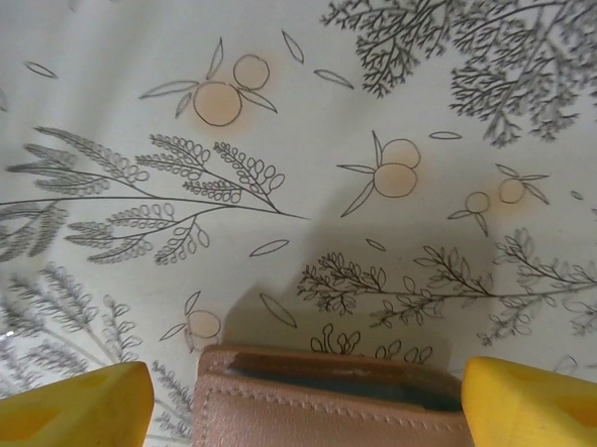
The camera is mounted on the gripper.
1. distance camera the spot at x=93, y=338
11.4 cm
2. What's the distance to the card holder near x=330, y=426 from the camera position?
9.6 cm
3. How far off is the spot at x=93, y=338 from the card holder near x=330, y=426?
7.2 cm
